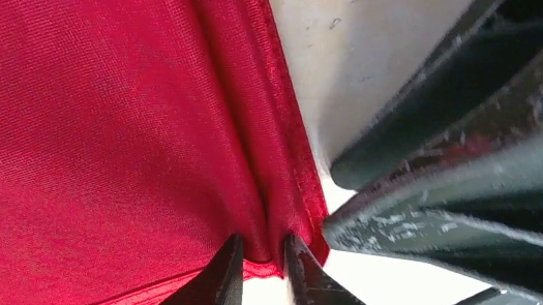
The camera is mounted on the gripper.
For the red cloth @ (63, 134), what's the left/right correction for the gripper? Measure in cm. Answer: Left: 5.2 cm
